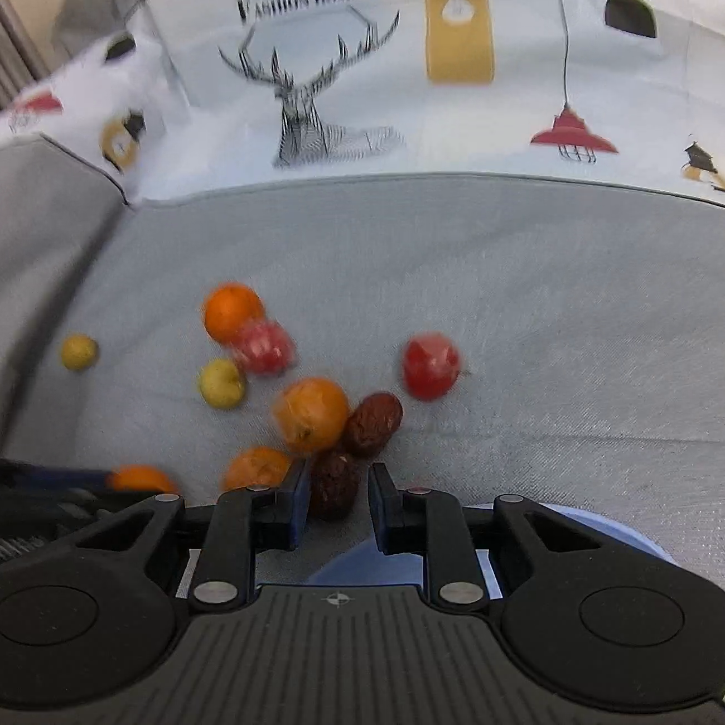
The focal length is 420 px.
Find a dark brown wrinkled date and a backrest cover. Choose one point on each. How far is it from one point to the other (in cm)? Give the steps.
Dark brown wrinkled date: at (334, 482), depth ~ 17.3 cm
Backrest cover: at (499, 105), depth ~ 29.9 cm
Gap across the image ~ 32.3 cm
Depth gap = 29.9 - 17.3 = 12.6 cm
Total distance = sqrt(gap across the image**2 + depth gap**2) = sqrt(32.3**2 + 12.6**2) = 34.7 cm
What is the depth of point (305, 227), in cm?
29.4
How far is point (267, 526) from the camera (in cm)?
9.0
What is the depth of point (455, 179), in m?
0.29
